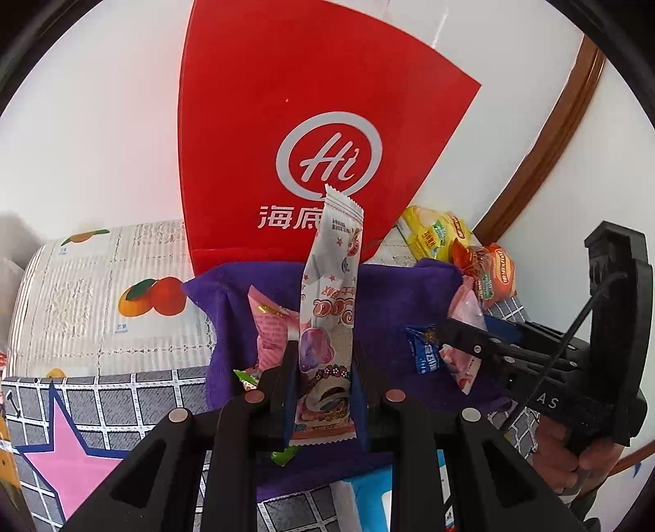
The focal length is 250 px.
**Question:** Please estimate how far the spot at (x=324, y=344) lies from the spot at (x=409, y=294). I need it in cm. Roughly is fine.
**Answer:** About 25 cm, straight-line.

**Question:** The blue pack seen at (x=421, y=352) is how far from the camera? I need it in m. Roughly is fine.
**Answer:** About 0.27 m from the camera.

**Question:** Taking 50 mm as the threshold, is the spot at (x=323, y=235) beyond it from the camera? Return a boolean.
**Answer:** True

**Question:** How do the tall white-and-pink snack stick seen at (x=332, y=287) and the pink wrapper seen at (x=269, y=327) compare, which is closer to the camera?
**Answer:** The tall white-and-pink snack stick is closer to the camera.

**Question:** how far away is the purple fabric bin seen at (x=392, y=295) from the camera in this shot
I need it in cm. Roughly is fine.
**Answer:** Around 31 cm.

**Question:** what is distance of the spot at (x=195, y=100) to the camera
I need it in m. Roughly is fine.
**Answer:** Roughly 0.10 m from the viewpoint.

